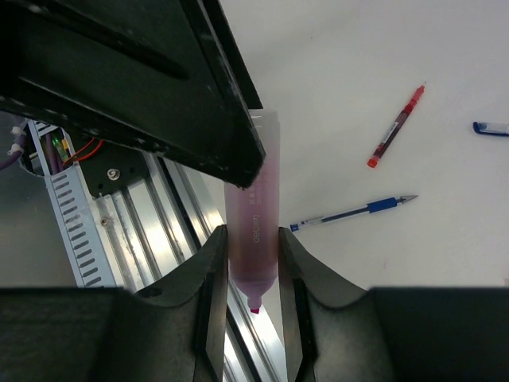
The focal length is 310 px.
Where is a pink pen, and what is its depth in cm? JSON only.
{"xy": [251, 207], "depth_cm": 13.0}
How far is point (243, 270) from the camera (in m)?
0.139
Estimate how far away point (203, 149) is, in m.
0.089
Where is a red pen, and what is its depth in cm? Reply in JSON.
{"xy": [398, 123], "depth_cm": 34.3}
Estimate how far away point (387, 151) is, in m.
0.343
